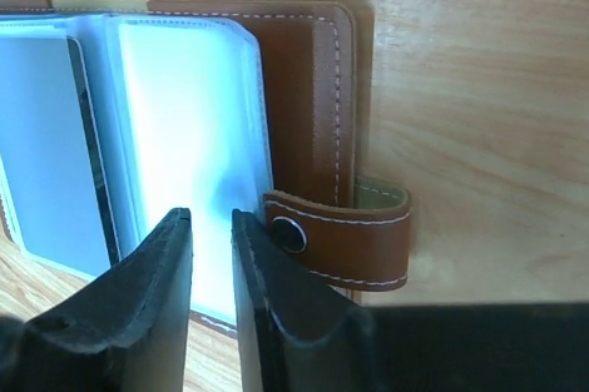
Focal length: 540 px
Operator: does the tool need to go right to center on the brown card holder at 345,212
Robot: Yep
